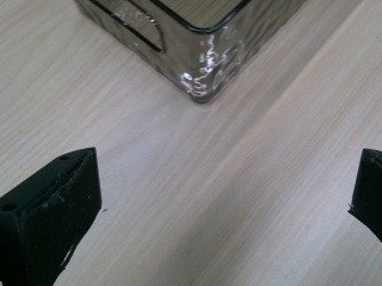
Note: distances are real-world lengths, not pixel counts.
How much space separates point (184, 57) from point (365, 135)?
0.459ft

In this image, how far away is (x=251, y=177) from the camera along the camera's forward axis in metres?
0.175

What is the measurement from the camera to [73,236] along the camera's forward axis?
0.248 feet

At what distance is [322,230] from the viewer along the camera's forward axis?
0.162 metres

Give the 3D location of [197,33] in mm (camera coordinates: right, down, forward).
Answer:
(3, -53, 126)

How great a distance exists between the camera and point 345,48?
0.671ft

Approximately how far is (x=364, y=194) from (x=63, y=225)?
9.2 centimetres

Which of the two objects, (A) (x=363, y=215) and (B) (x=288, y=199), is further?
(B) (x=288, y=199)

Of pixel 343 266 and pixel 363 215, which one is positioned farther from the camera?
pixel 343 266

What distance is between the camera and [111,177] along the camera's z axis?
180mm

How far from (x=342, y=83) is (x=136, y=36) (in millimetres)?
157

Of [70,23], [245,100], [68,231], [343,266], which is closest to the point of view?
[68,231]

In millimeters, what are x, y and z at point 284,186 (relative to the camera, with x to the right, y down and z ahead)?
(63, 29, 172)

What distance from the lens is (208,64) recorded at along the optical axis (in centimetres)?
15.2

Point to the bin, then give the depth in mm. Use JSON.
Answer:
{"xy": [204, 61], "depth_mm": 147}

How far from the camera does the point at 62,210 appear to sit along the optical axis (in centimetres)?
7.0

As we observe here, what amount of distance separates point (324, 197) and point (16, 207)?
6.66 inches

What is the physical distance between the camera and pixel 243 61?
0.642 feet
